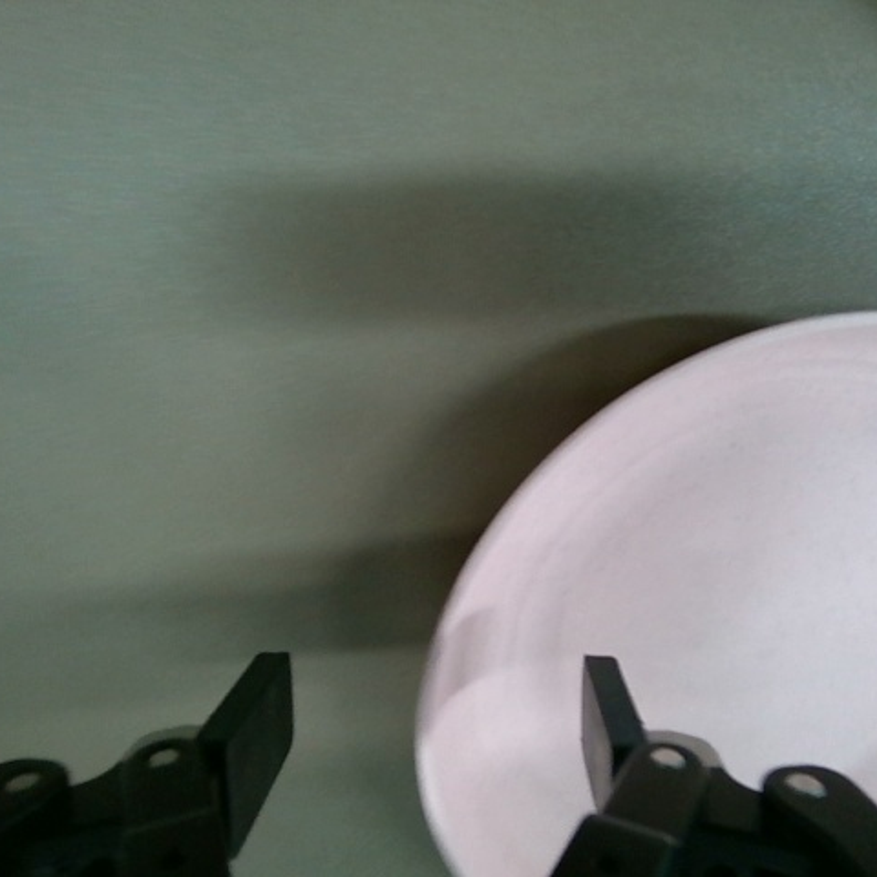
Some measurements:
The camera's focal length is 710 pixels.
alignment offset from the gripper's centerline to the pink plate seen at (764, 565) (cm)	right: 8.9, then up: 2.7
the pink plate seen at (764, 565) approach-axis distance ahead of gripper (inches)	1.3
